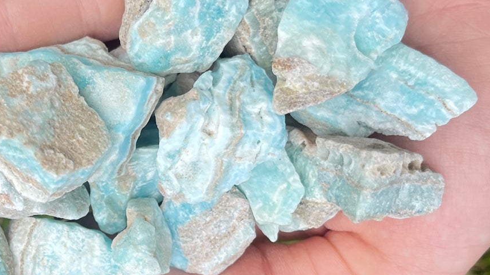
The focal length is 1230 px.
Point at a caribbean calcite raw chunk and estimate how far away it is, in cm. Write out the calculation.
Pixel: (393, 100)
Opposite edges: (296, 120), (465, 82)
Size in the image = sqrt((465 - 296)^2 + (120 - 82)^2) = 173 px
Physical size ≈ 4.6 cm
Distance from the camera = focal length * physical size / size in the image = 1230 * 4.6 / 173 = 32.7 cm
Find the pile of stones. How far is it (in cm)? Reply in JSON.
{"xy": [139, 167], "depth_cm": 33.9}
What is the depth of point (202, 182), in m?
0.327
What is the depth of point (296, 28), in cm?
32.0
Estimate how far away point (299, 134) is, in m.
0.334
